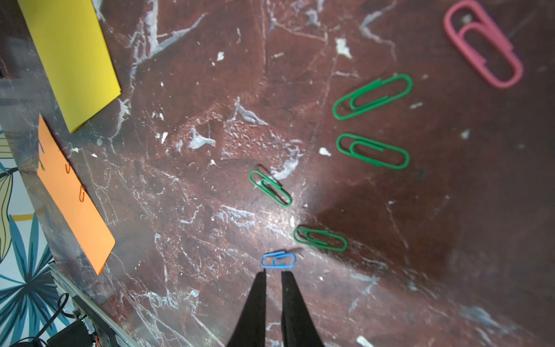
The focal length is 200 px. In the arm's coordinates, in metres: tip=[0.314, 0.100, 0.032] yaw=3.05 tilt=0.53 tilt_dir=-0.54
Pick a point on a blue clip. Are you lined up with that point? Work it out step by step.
Blue clip: pixel (280, 254)
Where the gripper would land: (293, 252)
Error right in the picture ≈ -0.009 m
Error up in the picture ≈ -0.005 m
Picture right, in the arm's axes = (cos(yaw), sin(yaw)) = (cos(3.05), sin(3.05)) = (-0.996, 0.091)
Picture up, in the arm's axes = (-sin(yaw), cos(yaw)) = (-0.091, -0.996)
Move = error right * picture right + error up * picture up = -0.009 * (-0.996, 0.091) + (-0.005) * (-0.091, -0.996) = (0.009, 0.004) m
New position = tip + move = (0.314, 0.100) + (0.009, 0.004) = (0.323, 0.104) m
Length of the move = sqrt(0.009^2 + 0.004^2) = 0.010 m
Lined up (within 0.02 m)? 0.010 < 0.02, so yes
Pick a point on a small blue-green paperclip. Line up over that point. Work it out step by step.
Small blue-green paperclip: pixel (363, 141)
Where the gripper would land: (293, 252)
Error right in the picture ≈ 0.032 m
Error up in the picture ≈ 0.064 m
Picture right, in the arm's axes = (cos(yaw), sin(yaw)) = (cos(3.05), sin(3.05)) = (-0.996, 0.091)
Picture up, in the arm's axes = (-sin(yaw), cos(yaw)) = (-0.091, -0.996)
Move = error right * picture right + error up * picture up = 0.032 * (-0.996, 0.091) + 0.064 * (-0.091, -0.996) = (-0.038, -0.061) m
New position = tip + move = (0.314, 0.100) + (-0.038, -0.061) = (0.276, 0.039) m
Length of the move = sqrt((-0.038)^2 + (-0.061)^2) = 0.072 m
Lined up already (within 0.02 m)? 0.072 >= 0.02, so no
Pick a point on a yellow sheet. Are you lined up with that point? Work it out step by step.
Yellow sheet: pixel (62, 22)
Where the gripper would land: (293, 252)
Error right in the picture ≈ -0.237 m
Error up in the picture ≈ 0.154 m
Picture right, in the arm's axes = (cos(yaw), sin(yaw)) = (cos(3.05), sin(3.05)) = (-0.996, 0.091)
Picture up, in the arm's axes = (-sin(yaw), cos(yaw)) = (-0.091, -0.996)
Move = error right * picture right + error up * picture up = -0.237 * (-0.996, 0.091) + 0.154 * (-0.091, -0.996) = (0.222, -0.175) m
New position = tip + move = (0.314, 0.100) + (0.222, -0.175) = (0.536, -0.075) m
Length of the move = sqrt(0.222^2 + (-0.175)^2) = 0.283 m
Lined up (within 0.02 m)? 0.283 >= 0.02, so no
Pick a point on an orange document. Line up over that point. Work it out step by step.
Orange document: pixel (55, 171)
Where the gripper would land: (293, 252)
Error right in the picture ≈ -0.407 m
Error up in the picture ≈ -0.005 m, ignoring height (the point only appears above the landing spot because of the viewpoint)
Picture right, in the arm's axes = (cos(yaw), sin(yaw)) = (cos(3.05), sin(3.05)) = (-0.996, 0.091)
Picture up, in the arm's axes = (-sin(yaw), cos(yaw)) = (-0.091, -0.996)
Move = error right * picture right + error up * picture up = -0.407 * (-0.996, 0.091) + (-0.005) * (-0.091, -0.996) = (0.406, -0.032) m
New position = tip + move = (0.314, 0.100) + (0.406, -0.032) = (0.720, 0.068) m
Length of the move = sqrt(0.406^2 + (-0.032)^2) = 0.407 m
Lined up already (within 0.02 m)? 0.407 >= 0.02, so no
